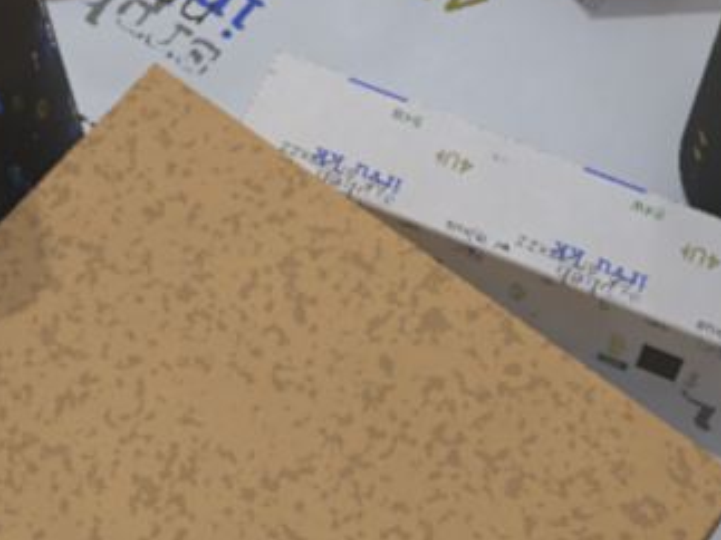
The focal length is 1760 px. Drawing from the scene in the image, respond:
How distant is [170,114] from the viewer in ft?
1.581

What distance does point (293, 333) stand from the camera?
17.95 inches

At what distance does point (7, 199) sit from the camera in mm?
514

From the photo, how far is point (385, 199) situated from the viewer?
51.8 centimetres

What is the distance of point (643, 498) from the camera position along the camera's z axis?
0.439 meters
